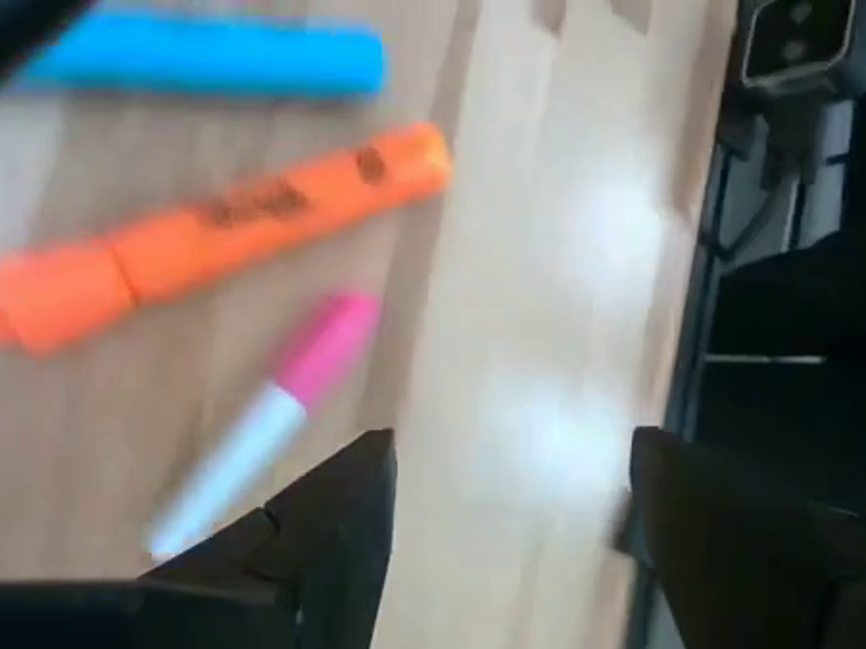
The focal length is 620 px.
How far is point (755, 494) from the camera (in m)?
0.078
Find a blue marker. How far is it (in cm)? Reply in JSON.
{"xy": [200, 60], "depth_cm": 15.0}
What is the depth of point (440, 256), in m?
0.222
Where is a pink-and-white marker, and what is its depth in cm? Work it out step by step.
Position in the image: (258, 427)
Opposite edges: (154, 557), (367, 297)
Size in the image = sqrt((367 - 154)**2 + (557 - 297)**2) = 336 px
True size ~ 9.5 cm
Depth = focal length * true size / size in the image = 620 * 9.5 / 336 = 17.5 cm
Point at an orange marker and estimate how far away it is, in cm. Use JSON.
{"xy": [212, 231], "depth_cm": 16.3}
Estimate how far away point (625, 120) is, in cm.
27.3
